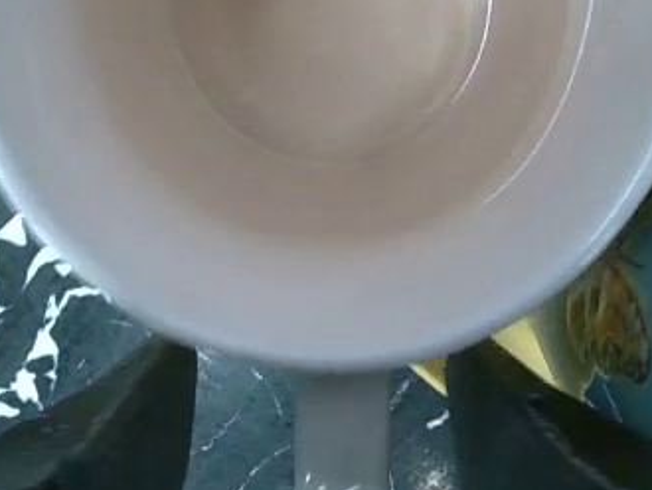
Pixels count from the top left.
Is it the point at (x=143, y=443) or the point at (x=74, y=471) that's farther from the camera?
=> The point at (x=143, y=443).
Find the distance between the point at (x=562, y=230) and the camera. I need it in mm.
=> Approximately 96 mm.
I need to know if the point at (x=510, y=218) is closer than 200 mm to the camera.
=> Yes.
Is the point at (x=400, y=326) nearer than 200 mm to the camera or not?
=> Yes.
